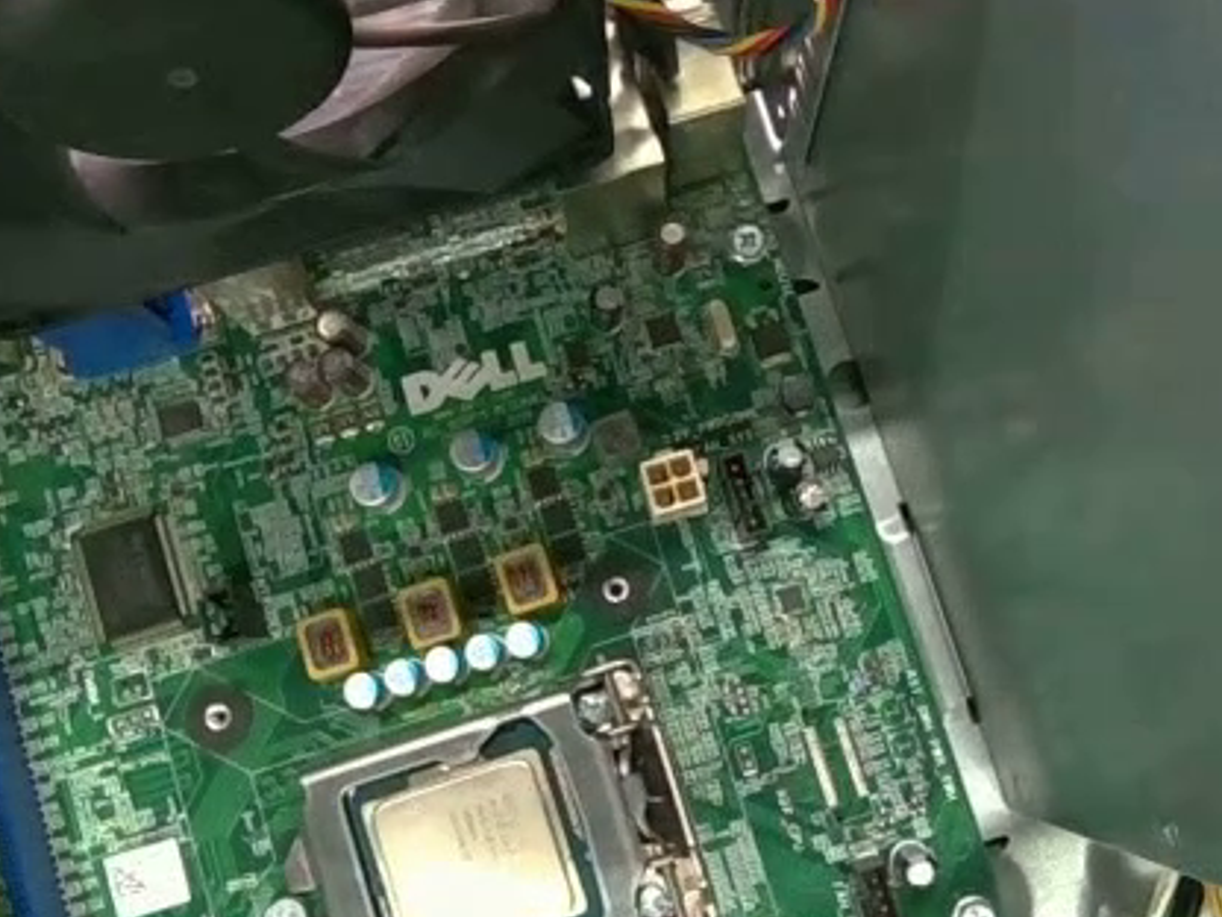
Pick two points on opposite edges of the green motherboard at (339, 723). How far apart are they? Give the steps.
True size ≈ 16.2 cm
Edge pixels: (10, 826), (886, 554)
Size in pixels = √((886 - 10)² + (826 - 554)²) = 917 px
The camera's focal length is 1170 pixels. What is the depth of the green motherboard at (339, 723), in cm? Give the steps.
Distance from the camera = focal length · true size / size in pixels = 1170 · 16.2 / 917 = 20.7 cm
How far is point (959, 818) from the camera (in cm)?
21.4
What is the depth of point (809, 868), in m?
0.21
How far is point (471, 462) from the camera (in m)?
0.21
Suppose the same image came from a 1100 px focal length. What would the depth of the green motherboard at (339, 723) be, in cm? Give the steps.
Distance from the camera = focal length · true size / size in pixels = 1100 · 16.2 / 917 = 19.4 cm
